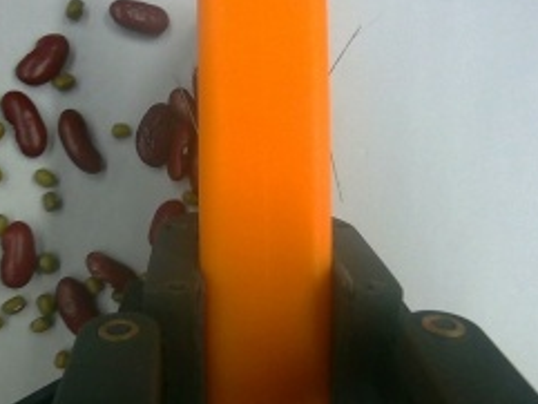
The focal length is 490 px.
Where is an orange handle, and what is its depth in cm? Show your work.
Position in the image: (264, 32)
Edge pixels: (201, 261), (329, 259)
Apparent size = √((329 − 201)² + (261 − 259)²) = 128 px
True size ≈ 1.8 cm
Depth = focal length × true size ÷ apparent size = 490 × 1.8 ÷ 128 = 6.9 cm
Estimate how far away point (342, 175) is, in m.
0.162
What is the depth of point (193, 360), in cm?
6.6
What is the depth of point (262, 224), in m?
0.067
